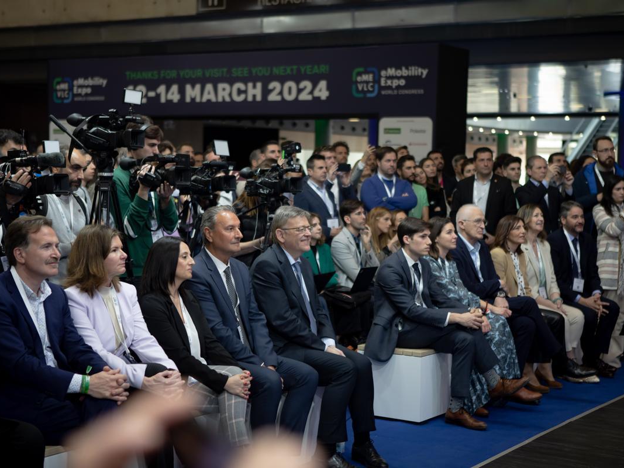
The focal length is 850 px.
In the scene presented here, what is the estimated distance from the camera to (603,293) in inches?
300

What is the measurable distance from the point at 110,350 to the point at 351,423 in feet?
6.00

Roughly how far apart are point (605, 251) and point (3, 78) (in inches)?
423

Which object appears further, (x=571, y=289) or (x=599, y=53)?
(x=599, y=53)

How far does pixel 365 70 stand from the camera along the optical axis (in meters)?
10.5

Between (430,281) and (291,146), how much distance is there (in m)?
1.34

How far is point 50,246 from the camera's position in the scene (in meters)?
3.48

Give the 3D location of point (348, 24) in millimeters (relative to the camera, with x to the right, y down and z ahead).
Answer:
(487, -2816, 11383)

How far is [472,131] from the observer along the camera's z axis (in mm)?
21481

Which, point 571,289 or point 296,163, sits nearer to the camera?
point 296,163

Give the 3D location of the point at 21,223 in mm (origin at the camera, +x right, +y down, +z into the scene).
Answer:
(-1209, -43, 3513)

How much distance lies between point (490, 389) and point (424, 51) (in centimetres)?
526

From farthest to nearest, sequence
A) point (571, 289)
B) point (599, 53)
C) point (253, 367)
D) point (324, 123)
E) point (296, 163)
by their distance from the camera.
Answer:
1. point (324, 123)
2. point (599, 53)
3. point (571, 289)
4. point (296, 163)
5. point (253, 367)

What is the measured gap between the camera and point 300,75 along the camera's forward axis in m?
10.9

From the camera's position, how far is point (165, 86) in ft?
38.8

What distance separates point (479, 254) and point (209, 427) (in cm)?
308

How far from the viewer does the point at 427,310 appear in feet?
18.1

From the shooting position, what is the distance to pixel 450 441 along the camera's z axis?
5.09 metres

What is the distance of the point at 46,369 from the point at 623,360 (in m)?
5.97

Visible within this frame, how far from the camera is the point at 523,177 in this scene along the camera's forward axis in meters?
21.0

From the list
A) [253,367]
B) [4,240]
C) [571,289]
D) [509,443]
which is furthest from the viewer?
[571,289]

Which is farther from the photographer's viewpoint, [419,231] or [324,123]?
[324,123]

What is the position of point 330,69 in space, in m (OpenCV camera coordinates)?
(0.24, -2.08, 10.72)
